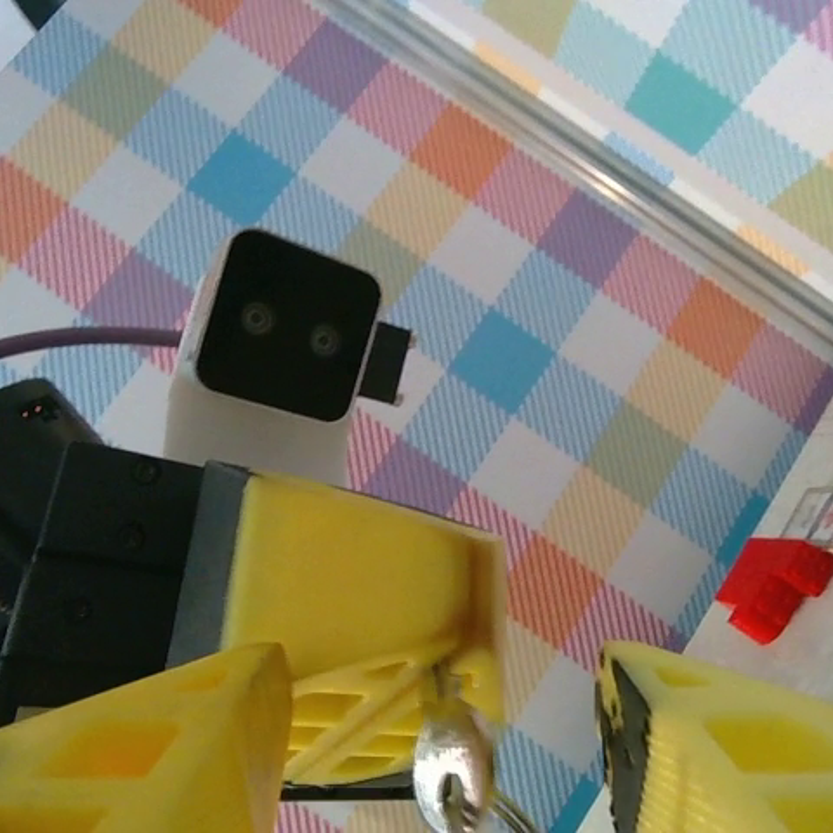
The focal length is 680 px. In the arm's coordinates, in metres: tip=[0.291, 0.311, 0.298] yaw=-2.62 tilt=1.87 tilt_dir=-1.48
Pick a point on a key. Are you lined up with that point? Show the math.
Key: at (446, 760)
Spot straight below the gripper: (440, 676)
Gap right in the picture ≈ -0.008 m
Gap up in the picture ≈ -0.002 m
Picture right, in the arm's axes = (cos(yaw), sin(yaw)) = (cos(-2.62), sin(-2.62)) = (-0.867, -0.498)
Picture up, in the arm's axes = (-sin(yaw), cos(yaw)) = (0.498, -0.867)
Move = gap right × picture right + gap up × picture up = -0.008 × (-0.867, -0.498) + (-0.002) × (0.498, -0.867) = (0.006, 0.006) m
New position = tip + move = (0.291, 0.311) + (0.006, 0.006) = (0.297, 0.317) m
Length of the move = √(0.006² + 0.006²) = 0.008 m
Lined up (within 0.02 m)? 0.008 < 0.02, so yes
